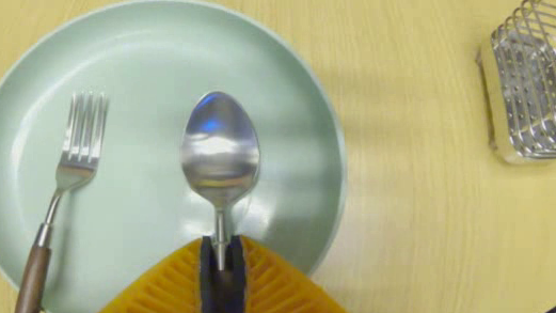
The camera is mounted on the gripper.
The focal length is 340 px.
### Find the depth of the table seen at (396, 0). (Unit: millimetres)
221 millimetres

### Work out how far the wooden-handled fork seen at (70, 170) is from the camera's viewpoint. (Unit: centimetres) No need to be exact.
16 centimetres

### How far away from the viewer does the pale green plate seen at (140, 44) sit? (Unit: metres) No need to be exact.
0.18 metres

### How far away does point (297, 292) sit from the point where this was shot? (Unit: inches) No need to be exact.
4 inches

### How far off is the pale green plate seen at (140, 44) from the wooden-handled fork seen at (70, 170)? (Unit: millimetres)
94 millimetres

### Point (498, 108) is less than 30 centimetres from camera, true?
yes

